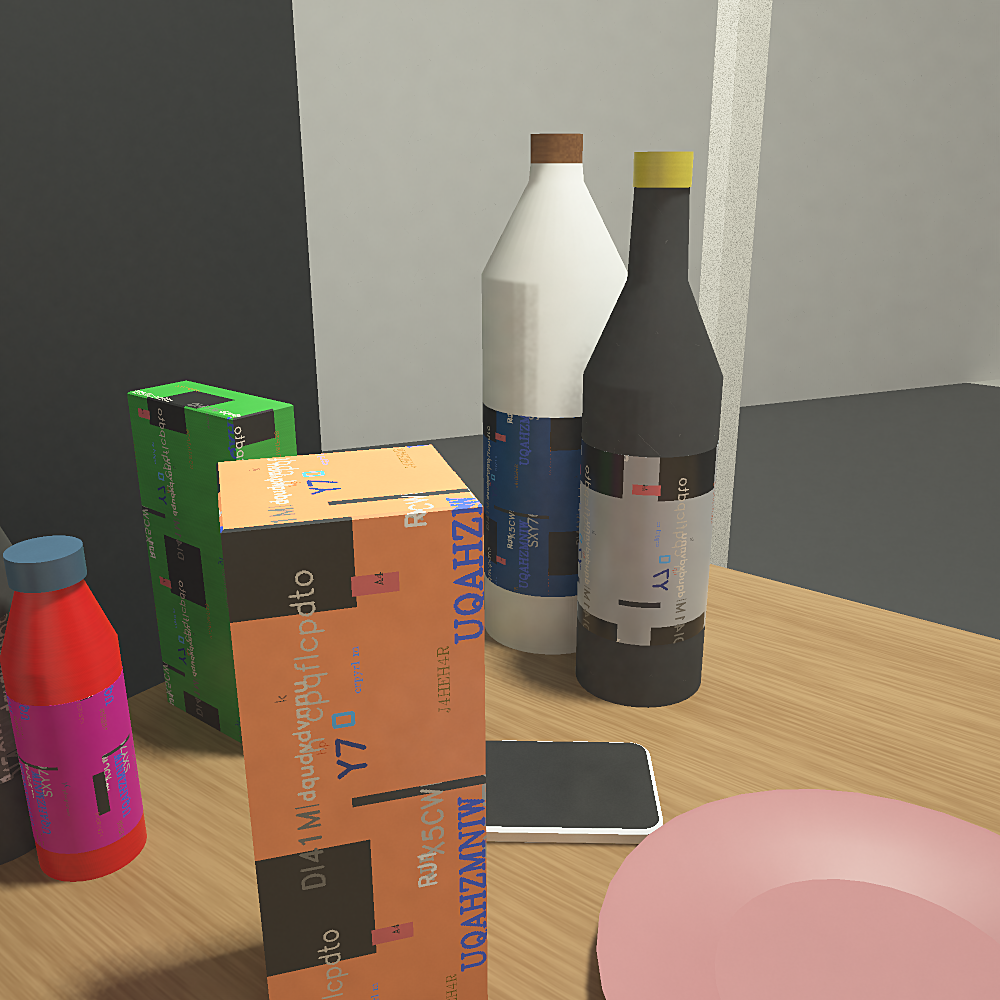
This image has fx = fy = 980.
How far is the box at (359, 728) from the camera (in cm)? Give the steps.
Physical size ≈ 7.4 cm
Opposite edges: (242, 737), (484, 720)
Size in the image = sqrt((484 - 242)^2 + (737 - 720)^2) = 243 px
Distance from the camera = focal length * physical size / size in the image = 980 * 7.4 / 243 = 29.8 cm
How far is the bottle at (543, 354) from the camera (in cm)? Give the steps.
Physical size ≈ 31.2 cm
Opposite edges: (504, 644), (573, 134)
Size in the image = sqrt((573 - 504)^2 + (644 - 134)^2) = 515 px
Distance from the camera = focal length * physical size / size in the image = 980 * 31.2 / 515 = 59.4 cm
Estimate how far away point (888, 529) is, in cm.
270.5
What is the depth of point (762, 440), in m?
3.554
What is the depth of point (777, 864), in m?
0.426
